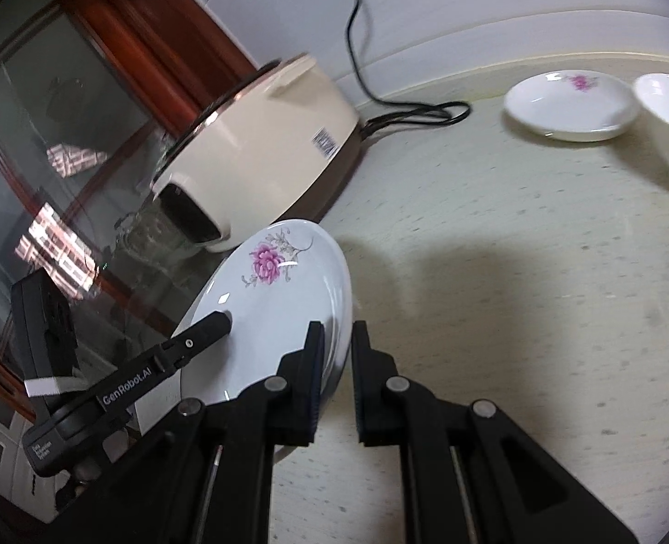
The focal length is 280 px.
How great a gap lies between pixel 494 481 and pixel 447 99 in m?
0.408

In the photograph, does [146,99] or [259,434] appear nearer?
[259,434]

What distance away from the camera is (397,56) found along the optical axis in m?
0.304

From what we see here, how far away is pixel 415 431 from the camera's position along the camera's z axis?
0.194ft

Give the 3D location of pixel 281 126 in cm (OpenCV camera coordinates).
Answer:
(-5.1, -13.8, 24.3)

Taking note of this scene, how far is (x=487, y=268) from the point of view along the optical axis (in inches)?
6.18

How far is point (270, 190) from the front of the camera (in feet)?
0.836

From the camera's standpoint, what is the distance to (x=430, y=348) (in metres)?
0.151

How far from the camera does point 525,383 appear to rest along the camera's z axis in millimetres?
106

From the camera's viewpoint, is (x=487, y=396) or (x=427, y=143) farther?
(x=427, y=143)

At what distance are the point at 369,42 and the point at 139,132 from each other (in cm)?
46.1

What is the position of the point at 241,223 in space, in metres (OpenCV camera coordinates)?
(-0.092, -0.047, 0.267)

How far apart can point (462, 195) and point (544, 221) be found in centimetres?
7.5

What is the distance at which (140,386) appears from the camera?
0.360 ft

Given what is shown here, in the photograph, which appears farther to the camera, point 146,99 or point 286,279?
point 146,99

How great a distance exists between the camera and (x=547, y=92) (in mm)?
192

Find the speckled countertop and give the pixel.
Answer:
[518,293]

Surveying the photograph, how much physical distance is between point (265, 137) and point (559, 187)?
251 mm
